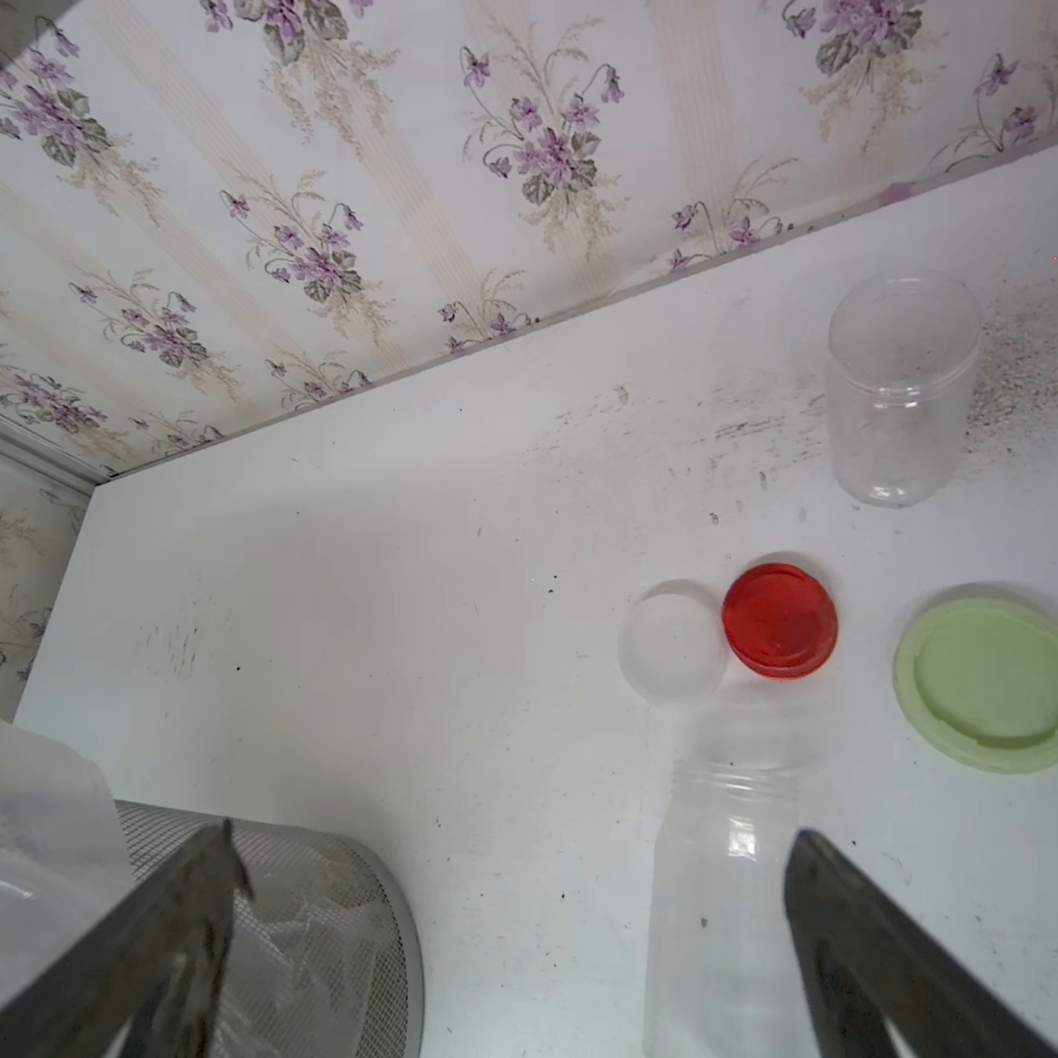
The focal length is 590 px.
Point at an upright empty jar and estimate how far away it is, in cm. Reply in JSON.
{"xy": [899, 394], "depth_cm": 27.5}
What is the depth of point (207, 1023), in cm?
8.9
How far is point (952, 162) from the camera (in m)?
0.46
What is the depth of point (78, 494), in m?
0.85
